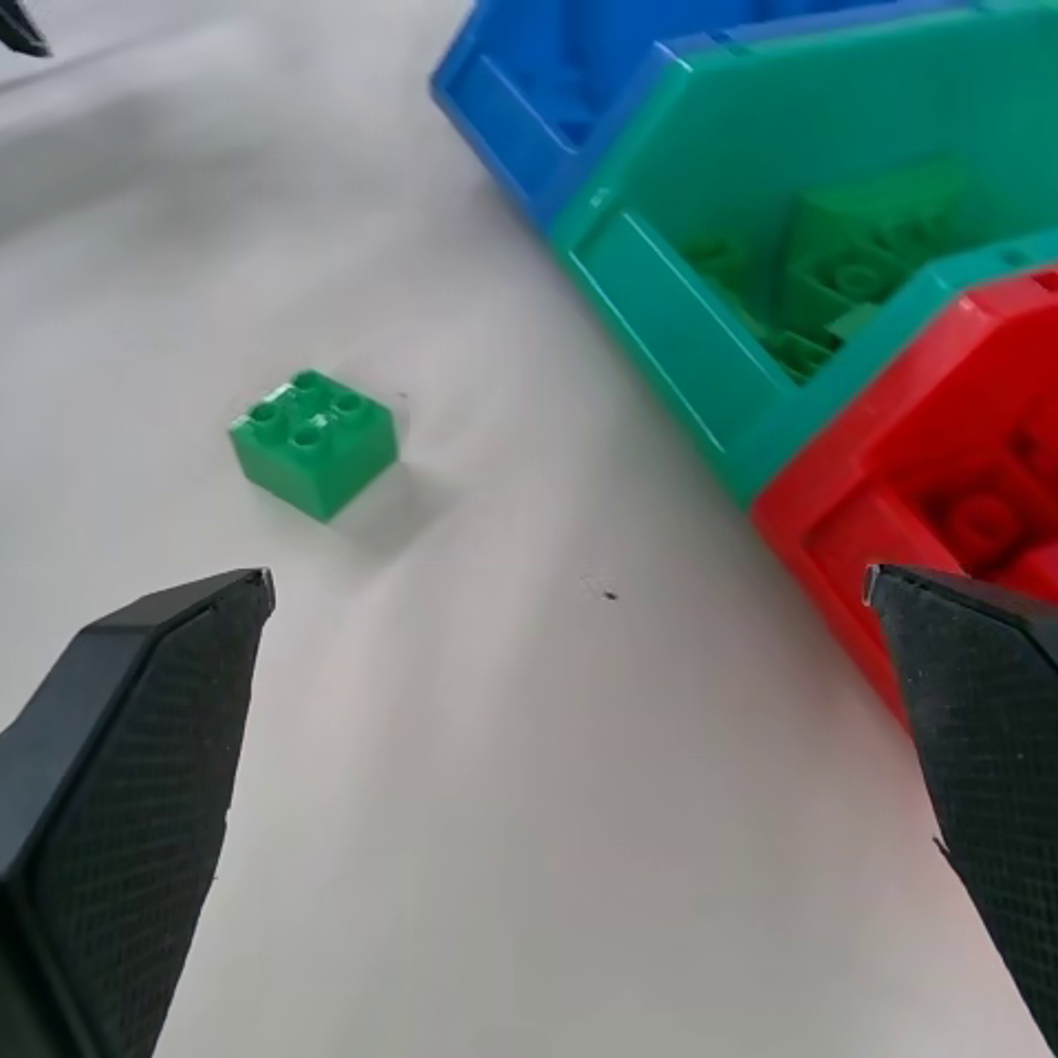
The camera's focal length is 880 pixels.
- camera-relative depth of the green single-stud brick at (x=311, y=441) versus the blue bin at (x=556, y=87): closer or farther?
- Closer
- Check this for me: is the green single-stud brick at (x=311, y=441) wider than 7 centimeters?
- No
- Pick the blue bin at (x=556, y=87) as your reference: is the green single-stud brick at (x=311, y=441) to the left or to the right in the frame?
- Left
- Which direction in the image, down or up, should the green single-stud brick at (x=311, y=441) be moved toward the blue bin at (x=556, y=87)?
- Up
